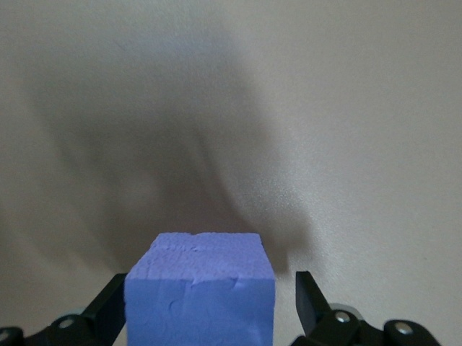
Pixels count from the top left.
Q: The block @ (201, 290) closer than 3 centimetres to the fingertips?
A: No.
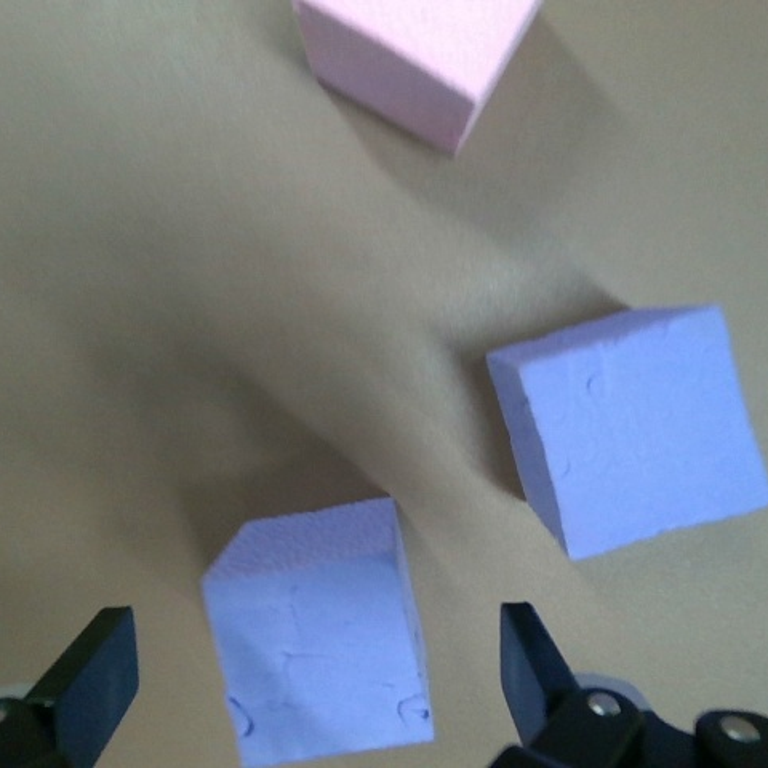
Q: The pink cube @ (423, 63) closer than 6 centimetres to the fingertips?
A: No.
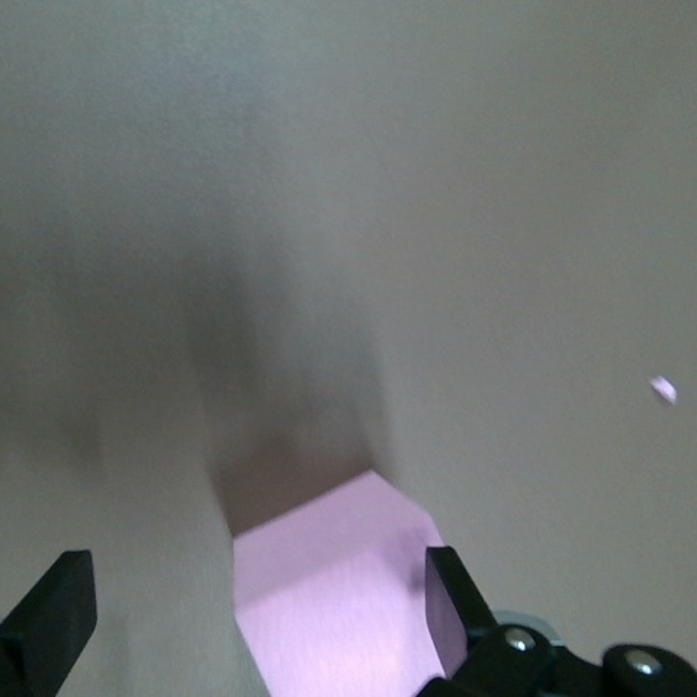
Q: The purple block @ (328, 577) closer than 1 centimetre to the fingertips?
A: No.
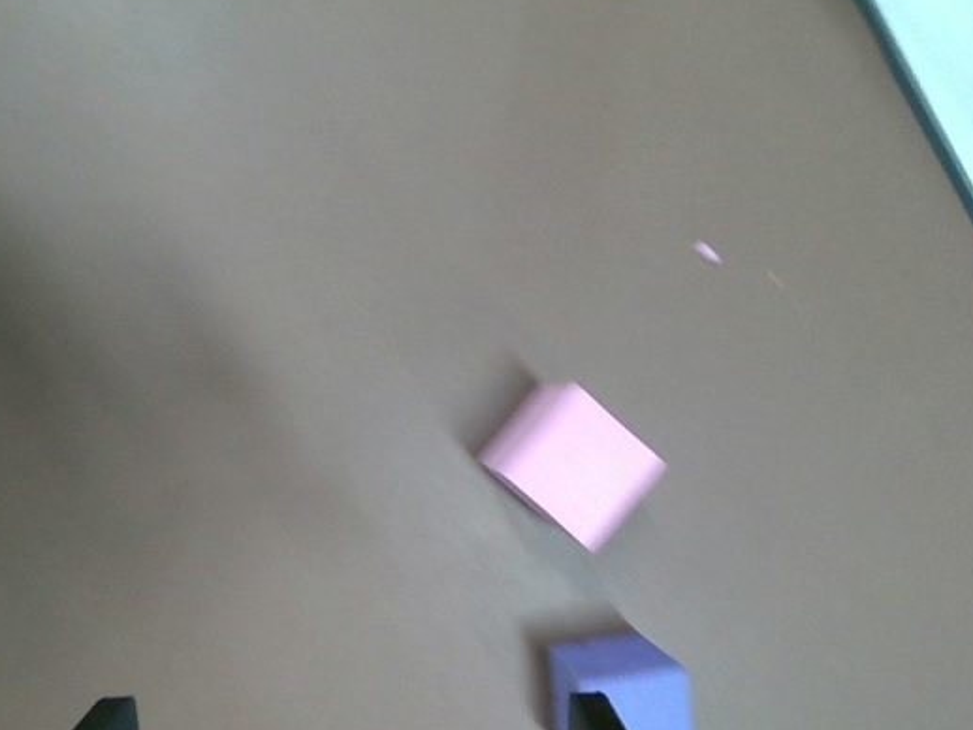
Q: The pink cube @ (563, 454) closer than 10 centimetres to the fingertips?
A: No.
